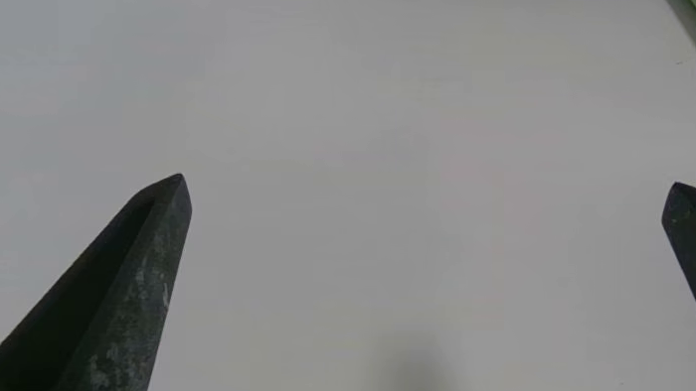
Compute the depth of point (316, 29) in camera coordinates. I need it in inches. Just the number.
14

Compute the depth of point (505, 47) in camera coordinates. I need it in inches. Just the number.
13

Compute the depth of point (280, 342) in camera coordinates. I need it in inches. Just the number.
8

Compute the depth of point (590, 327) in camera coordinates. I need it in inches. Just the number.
8

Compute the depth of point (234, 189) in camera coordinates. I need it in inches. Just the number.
10

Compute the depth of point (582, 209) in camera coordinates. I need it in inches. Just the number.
10

